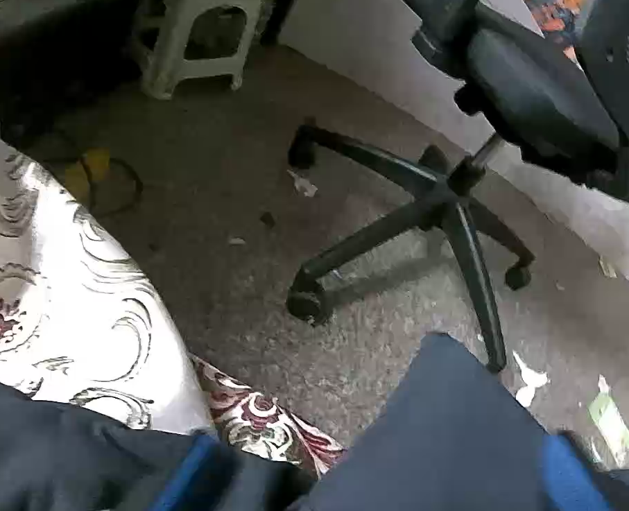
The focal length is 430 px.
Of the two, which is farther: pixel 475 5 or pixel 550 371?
pixel 550 371

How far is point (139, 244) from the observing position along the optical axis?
2.311 feet

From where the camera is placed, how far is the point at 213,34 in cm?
91.3

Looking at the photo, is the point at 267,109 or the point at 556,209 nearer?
the point at 267,109

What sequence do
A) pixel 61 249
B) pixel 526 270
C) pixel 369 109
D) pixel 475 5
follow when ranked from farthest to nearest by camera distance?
pixel 369 109 → pixel 526 270 → pixel 475 5 → pixel 61 249

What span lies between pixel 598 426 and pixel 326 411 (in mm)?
750

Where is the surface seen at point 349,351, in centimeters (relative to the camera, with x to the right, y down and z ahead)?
(6.1, 16.8, 73.4)

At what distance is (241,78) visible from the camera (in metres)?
1.058

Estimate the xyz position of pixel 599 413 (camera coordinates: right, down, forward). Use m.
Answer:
(0.742, 0.401, 0.874)

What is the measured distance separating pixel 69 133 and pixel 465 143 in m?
1.205

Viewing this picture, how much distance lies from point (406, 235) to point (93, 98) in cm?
82.1

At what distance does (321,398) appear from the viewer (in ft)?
2.176

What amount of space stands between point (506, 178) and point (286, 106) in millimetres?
811

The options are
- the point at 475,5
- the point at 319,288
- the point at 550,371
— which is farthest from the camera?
the point at 550,371

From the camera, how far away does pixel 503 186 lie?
1.335m

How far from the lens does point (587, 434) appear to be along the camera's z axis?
32.07 inches

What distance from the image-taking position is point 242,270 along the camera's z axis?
0.752 meters

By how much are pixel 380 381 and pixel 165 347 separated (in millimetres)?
589

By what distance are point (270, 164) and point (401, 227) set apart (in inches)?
13.32

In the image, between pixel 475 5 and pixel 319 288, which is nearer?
pixel 475 5

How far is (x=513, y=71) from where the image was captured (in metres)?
0.457

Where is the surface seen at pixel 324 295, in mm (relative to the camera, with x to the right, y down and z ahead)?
(18, 74, 783)

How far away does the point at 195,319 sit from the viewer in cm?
66.6
